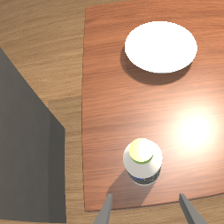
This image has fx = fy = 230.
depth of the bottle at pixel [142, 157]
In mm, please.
263 mm
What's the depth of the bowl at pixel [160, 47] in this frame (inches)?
18.9 in
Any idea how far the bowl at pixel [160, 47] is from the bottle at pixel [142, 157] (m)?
0.302 m
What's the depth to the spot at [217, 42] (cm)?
46.9 cm
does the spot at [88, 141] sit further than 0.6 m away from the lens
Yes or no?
no
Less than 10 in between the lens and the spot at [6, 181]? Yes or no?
no
